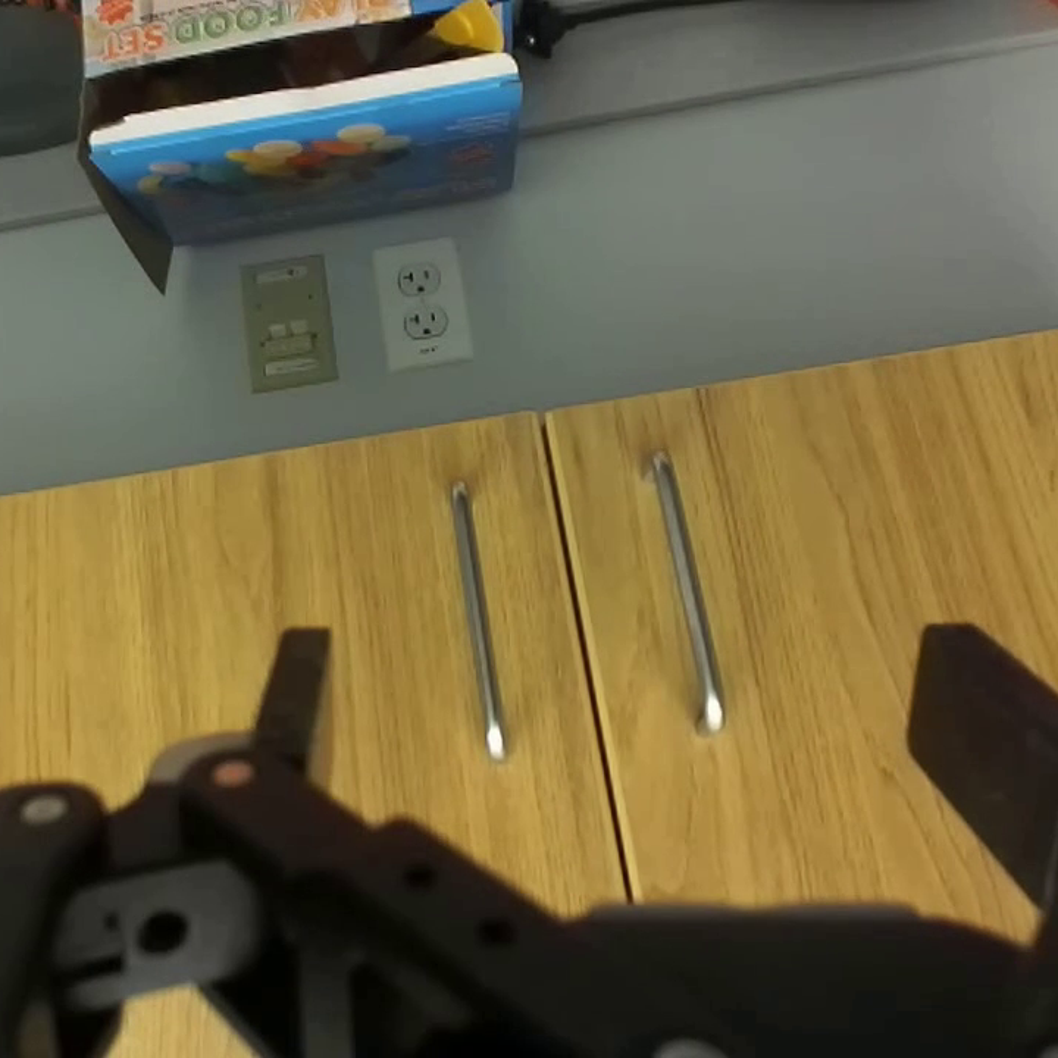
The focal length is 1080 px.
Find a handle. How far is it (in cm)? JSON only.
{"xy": [660, 460], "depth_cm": 42.7}
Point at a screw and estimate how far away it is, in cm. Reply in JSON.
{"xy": [46, 805], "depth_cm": 10.7}
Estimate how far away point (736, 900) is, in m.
0.388
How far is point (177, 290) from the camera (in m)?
0.888
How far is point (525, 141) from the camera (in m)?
0.891
